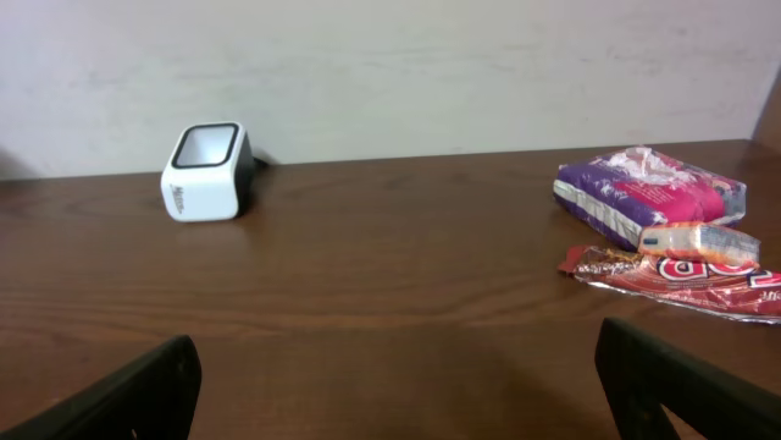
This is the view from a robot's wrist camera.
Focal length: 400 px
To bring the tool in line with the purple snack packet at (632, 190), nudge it right.
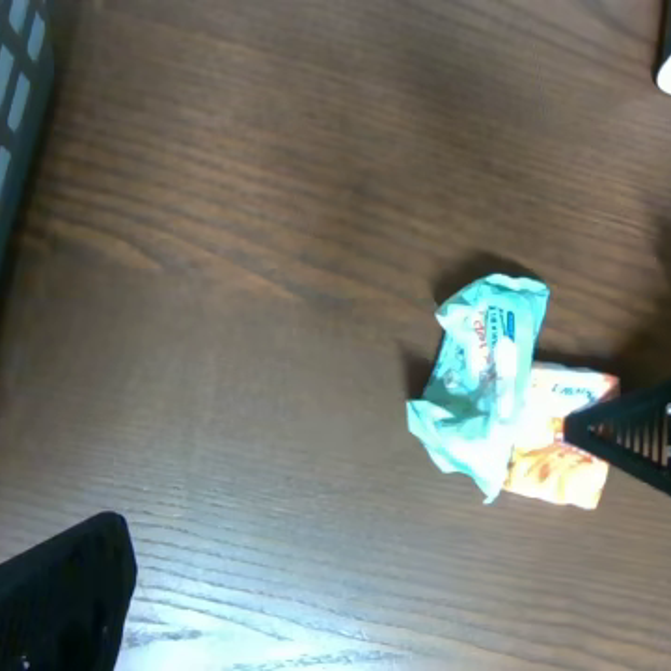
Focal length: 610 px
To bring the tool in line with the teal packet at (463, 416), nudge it right.
